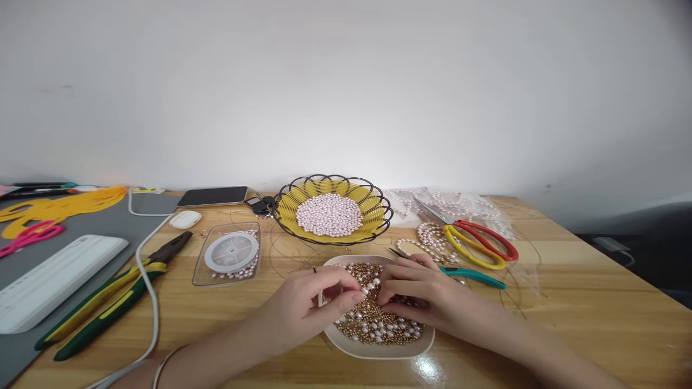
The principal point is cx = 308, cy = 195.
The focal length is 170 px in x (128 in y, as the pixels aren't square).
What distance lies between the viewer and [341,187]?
38.3cm

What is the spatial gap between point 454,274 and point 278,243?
0.28m

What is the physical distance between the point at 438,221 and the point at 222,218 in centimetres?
44.6

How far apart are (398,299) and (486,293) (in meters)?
0.14

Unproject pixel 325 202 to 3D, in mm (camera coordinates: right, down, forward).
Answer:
(36, 21, 365)

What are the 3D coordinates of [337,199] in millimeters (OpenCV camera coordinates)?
(61, 11, 374)

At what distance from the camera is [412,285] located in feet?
0.61

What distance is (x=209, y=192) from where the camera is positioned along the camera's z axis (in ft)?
2.21

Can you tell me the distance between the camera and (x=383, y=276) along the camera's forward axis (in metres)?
0.23

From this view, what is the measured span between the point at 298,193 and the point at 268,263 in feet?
0.59

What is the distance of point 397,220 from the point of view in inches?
13.70

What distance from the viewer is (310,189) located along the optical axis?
38.1cm

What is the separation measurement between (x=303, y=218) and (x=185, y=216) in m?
0.24

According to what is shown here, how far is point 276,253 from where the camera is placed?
0.951 ft

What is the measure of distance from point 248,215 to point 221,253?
0.358 feet

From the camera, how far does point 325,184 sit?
0.39 m

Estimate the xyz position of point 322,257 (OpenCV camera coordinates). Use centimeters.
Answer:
(2.2, 13.8, 28.2)

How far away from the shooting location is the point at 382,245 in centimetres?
29.9
